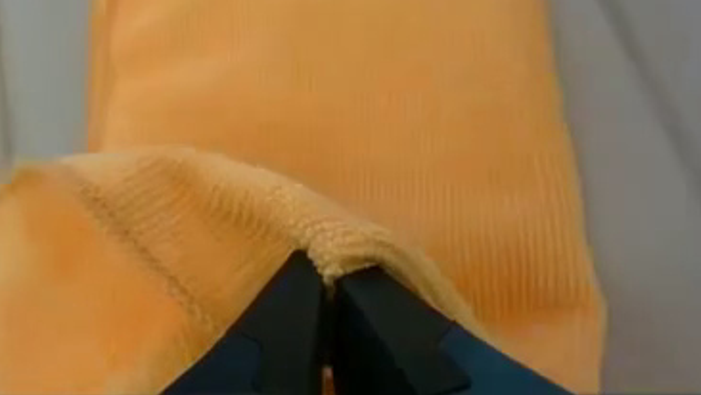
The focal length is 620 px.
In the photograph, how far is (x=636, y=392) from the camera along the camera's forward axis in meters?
0.149

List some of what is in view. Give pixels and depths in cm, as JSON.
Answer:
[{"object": "cloth", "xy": [313, 66], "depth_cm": 18.2}]

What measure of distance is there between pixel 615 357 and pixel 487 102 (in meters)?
0.068

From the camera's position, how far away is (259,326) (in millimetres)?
74

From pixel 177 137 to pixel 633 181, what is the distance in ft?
0.408

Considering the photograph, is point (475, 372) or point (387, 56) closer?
point (475, 372)

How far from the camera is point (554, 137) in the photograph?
0.534 feet

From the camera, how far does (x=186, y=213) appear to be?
5.20 inches

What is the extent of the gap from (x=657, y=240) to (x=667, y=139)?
0.025m

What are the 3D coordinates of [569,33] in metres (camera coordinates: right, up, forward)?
(0.057, 0.043, 0.171)

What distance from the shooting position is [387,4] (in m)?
0.181

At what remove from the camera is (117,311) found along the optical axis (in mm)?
151

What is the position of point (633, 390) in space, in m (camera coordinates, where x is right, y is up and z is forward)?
(0.062, -0.043, 0.150)

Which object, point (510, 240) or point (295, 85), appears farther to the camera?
point (295, 85)

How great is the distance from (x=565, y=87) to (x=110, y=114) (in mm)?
140

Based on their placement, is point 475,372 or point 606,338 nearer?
point 475,372

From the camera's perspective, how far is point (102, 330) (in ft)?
0.501

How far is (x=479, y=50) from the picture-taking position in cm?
17.2
